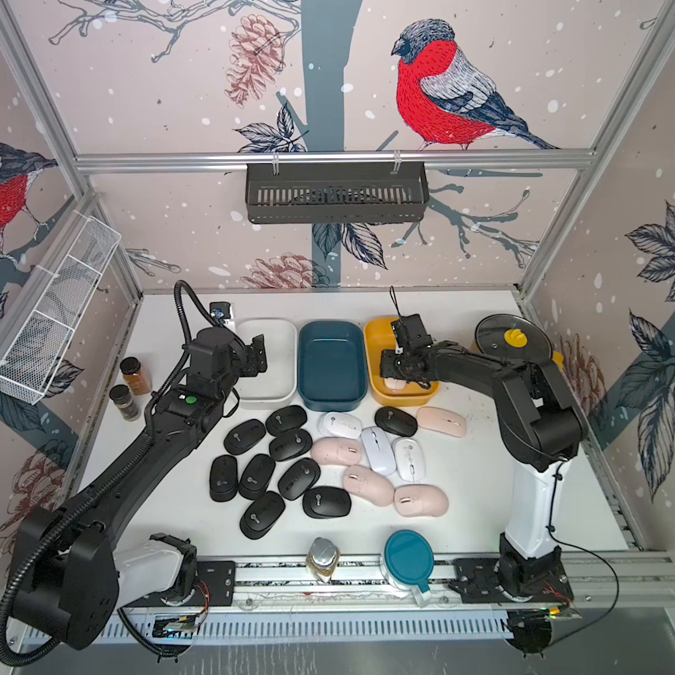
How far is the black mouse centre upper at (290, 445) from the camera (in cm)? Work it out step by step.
Real size ≈ 9.5 cm
Opposite edges: (269, 445), (311, 445)
Apparent size = 311 - 269 = 42 px
Focal length ≈ 410 px
Depth = focal length · real size / apparent size = 410 · 9.5 / 42 = 92.7 cm
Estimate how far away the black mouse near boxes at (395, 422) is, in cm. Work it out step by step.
Real size ≈ 10.6 cm
Opposite edges: (373, 412), (417, 431)
Apparent size = √((417 - 373)² + (431 - 412)²) = 48 px
Depth = focal length · real size / apparent size = 410 · 10.6 / 48 = 90.5 cm
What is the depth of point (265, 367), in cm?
76.9
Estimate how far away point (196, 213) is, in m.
1.090
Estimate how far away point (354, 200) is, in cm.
107.2
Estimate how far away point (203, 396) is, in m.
0.633
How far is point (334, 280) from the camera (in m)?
1.258
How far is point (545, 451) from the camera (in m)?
0.537
